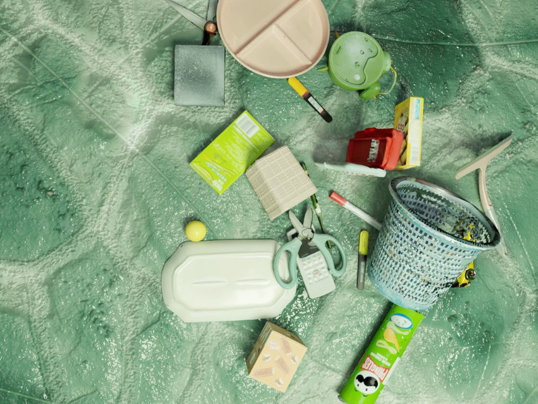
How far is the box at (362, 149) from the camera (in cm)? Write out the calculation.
Edges: (315, 162), (391, 169)
Physical span ≈ 14.5 cm
Span in pixels = √((391 − 315)² + (169 − 162)²) = 76 px
Focal length ≈ 510 px
Distance = focal length × physical span ÷ span in pixels = 510 × 14.5 ÷ 76 = 97.3 cm
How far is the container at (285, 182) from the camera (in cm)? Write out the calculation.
Edges: (265, 155), (295, 205)
Physical span ≈ 11.4 cm
Span in pixels = √((295 − 265)² + (205 − 155)²) = 58 px
Distance = focal length × physical span ÷ span in pixels = 510 × 11.4 ÷ 58 = 100.2 cm
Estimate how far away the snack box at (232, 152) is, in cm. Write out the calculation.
Edges: (204, 180), (260, 124)
Physical span ≈ 15.6 cm
Span in pixels = √((260 − 204)² + (180 − 124)²) = 79 px
Distance = focal length × physical span ÷ span in pixels = 510 × 15.6 ÷ 79 = 100.7 cm
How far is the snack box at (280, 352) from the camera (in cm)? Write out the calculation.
Edges: (288, 331), (261, 383)
Physical span ≈ 11.3 cm
Span in pixels = √((288 − 261)² + (383 − 331)²) = 59 px
Distance = focal length × physical span ÷ span in pixels = 510 × 11.3 ÷ 59 = 97.7 cm
